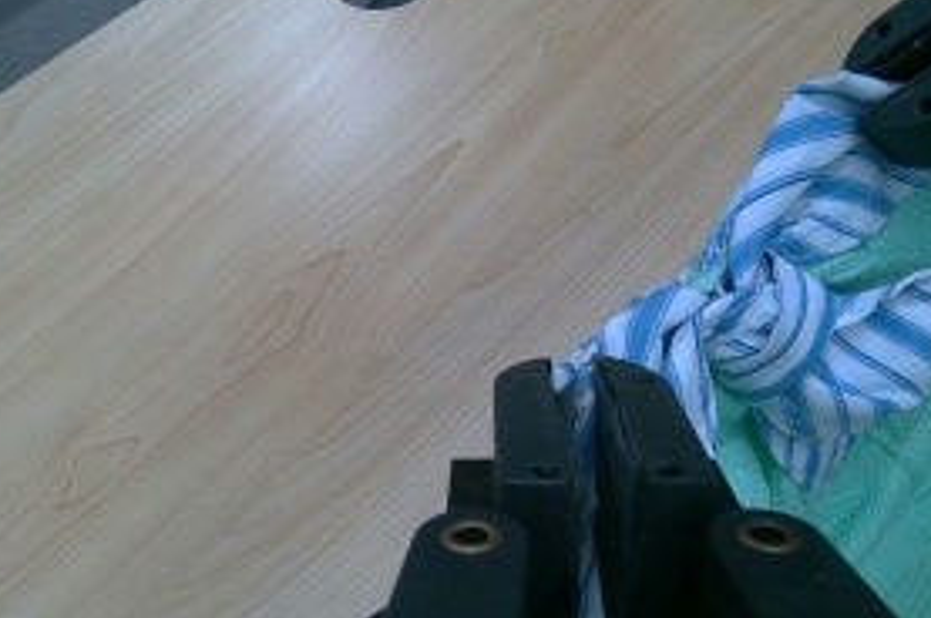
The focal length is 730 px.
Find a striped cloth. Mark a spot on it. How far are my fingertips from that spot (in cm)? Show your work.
Where the fingertips would meet: at (560, 428), depth ≈ 11.4 cm
Striped cloth: at (831, 357), depth ≈ 12.2 cm
Forward = object depth − fingertip depth = 12.2 − 11.4 = 0.8 cm
Right of the fingertips ≈ 4.7 cm
Down from the fingertips ≈ -1.1 cm
Distance = √(forward² + right² + down²) = √(0.8² + 4.7² + (-1.1)²) = 4.9 cm
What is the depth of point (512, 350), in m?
0.26
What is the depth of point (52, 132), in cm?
31.4
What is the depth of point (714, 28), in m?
0.33
